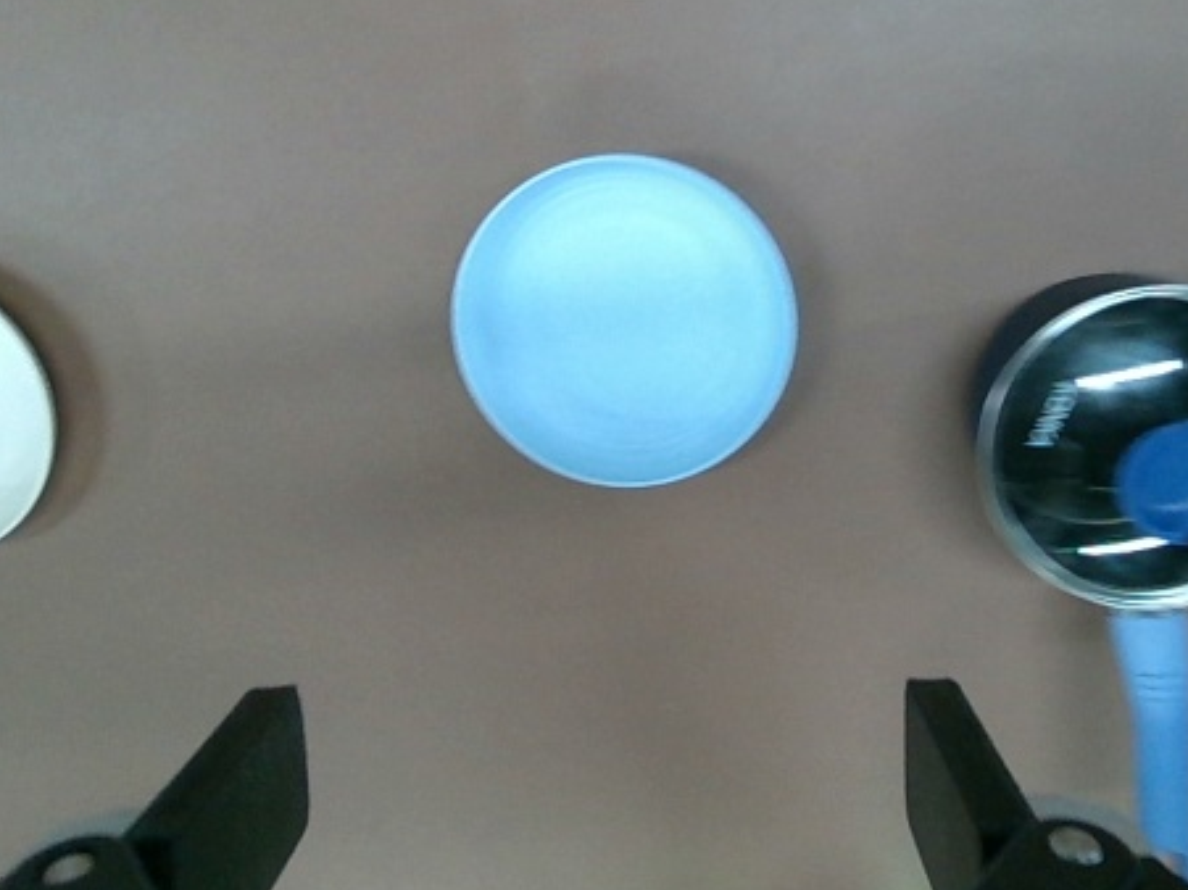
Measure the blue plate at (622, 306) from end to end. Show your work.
Actual span ≈ 20.1 cm
Endpoints: (451, 321), (796, 321)
Span in pixels = 796 - 451 = 345 px
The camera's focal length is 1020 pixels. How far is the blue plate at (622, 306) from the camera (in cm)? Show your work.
Distance = focal length * actual span / span in pixels = 1020 * 20.1 / 345 = 59.4 cm
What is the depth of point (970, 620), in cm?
62.8
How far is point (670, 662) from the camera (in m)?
0.66
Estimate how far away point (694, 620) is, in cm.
65.1
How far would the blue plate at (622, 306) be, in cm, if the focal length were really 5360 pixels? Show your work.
Distance = focal length * actual span / span in pixels = 5360 * 20.1 / 345 = 312.3 cm
